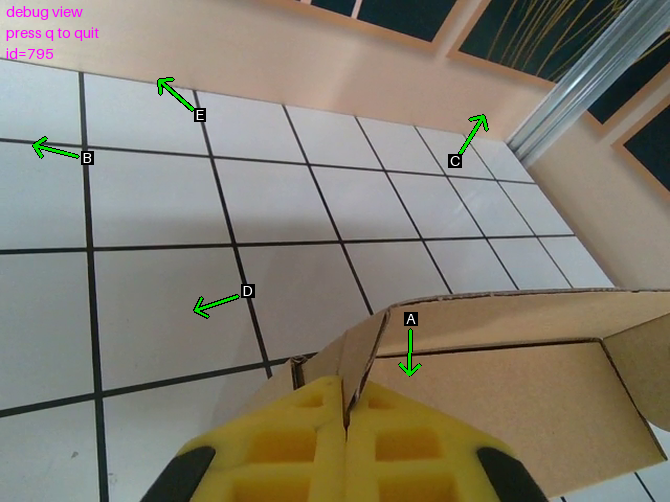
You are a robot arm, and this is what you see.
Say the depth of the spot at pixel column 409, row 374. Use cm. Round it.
14 cm.
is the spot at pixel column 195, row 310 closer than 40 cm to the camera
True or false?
True.
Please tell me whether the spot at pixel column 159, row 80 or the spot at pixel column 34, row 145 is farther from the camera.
The spot at pixel column 159, row 80.
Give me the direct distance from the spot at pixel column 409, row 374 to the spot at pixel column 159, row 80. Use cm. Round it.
39 cm.
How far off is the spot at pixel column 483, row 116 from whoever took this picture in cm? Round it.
61 cm.
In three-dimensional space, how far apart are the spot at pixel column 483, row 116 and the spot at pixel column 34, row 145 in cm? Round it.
55 cm.
